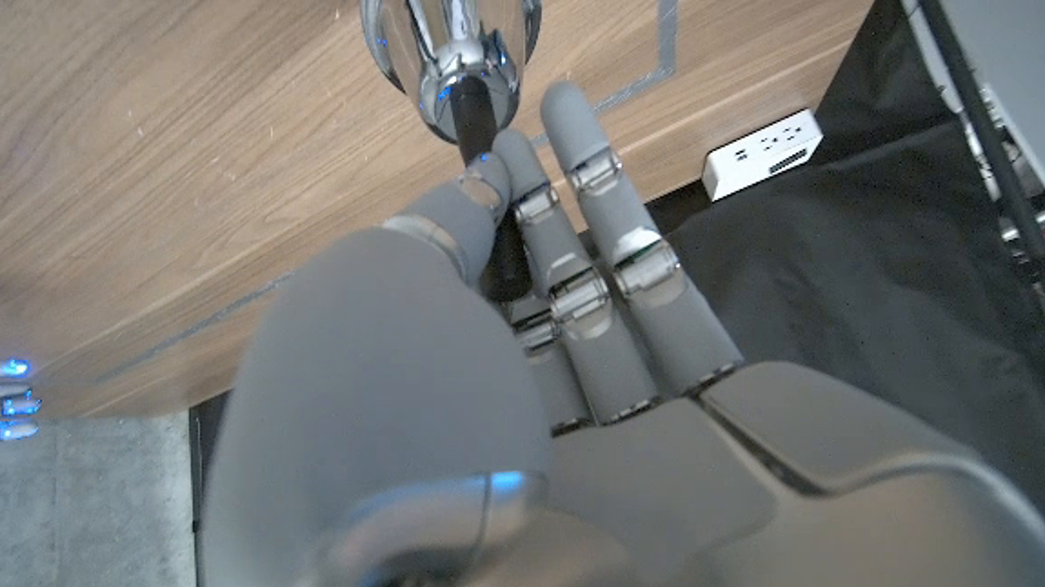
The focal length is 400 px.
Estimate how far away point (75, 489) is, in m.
0.84
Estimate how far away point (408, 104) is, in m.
0.39
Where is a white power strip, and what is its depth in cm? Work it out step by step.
Position in the image: (778, 146)
Edge pixels: (751, 133), (769, 175)
Size in the image = √((769 − 751)² + (175 − 133)²) = 46 px
Physical size ≈ 6.4 cm
Distance = focal length × physical size / size in the image = 400 × 6.4 / 46 = 55.7 cm
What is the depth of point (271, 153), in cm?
39.3
